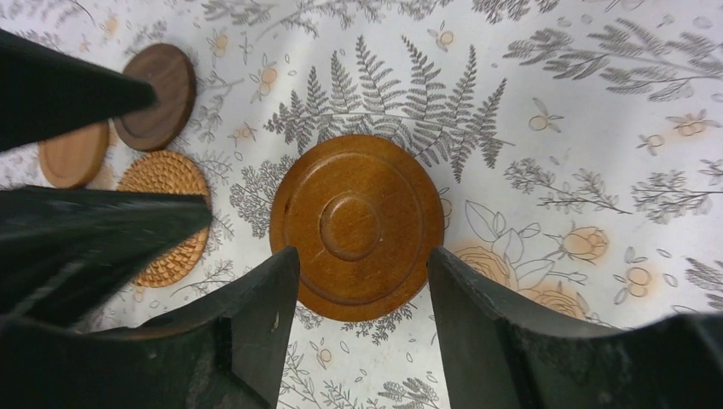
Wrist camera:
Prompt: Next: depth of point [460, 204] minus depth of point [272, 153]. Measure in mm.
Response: I'd say -50 mm.

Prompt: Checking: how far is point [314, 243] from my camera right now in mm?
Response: Its depth is about 226 mm.

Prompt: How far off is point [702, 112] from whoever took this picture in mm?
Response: The depth is 167 mm.

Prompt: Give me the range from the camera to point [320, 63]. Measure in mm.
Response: About 247 mm from the camera.

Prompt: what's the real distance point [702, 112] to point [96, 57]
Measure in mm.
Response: Approximately 450 mm.

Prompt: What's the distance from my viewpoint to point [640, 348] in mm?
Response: Depth: 39 mm.

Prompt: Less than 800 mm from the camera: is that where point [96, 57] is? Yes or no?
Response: yes

